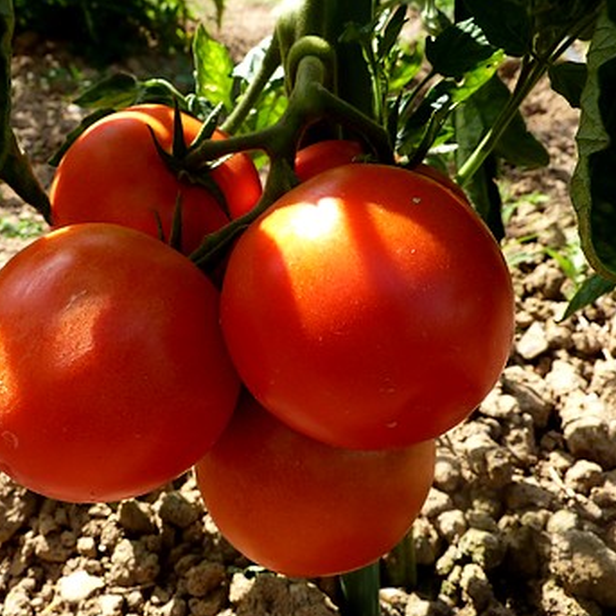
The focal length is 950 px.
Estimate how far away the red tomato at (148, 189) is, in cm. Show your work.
Endpoints: (50, 189), (262, 189)
Actual span ≈ 5.8 cm
Apparent span = 262 - 50 = 212 px
Distance from the camera = focal length * actual span / apparent span = 950 * 5.8 / 212 = 26.0 cm
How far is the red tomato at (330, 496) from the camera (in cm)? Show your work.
Endpoints: (195, 465), (414, 520)
Actual span ≈ 5.9 cm
Apparent span = sqrt((414 - 195)^2 + (520 - 465)^2) = 226 px
Distance from the camera = focal length * actual span / apparent span = 950 * 5.9 / 226 = 24.8 cm
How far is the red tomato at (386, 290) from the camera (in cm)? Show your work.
Endpoints: (220, 306), (515, 306)
Actual span ≈ 6.4 cm
Apparent span = 515 - 220 = 295 px
Distance from the camera = focal length * actual span / apparent span = 950 * 6.4 / 295 = 20.6 cm
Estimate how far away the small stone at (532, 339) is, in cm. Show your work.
Endpoints: (542, 323), (516, 353)
Actual span ≈ 2.0 cm
Apparent span = sqrt((542 - 516)^2 + (353 - 323)^2) = 40 px
Distance from the camera = focal length * actual span / apparent span = 950 * 2.0 / 40 = 47.5 cm
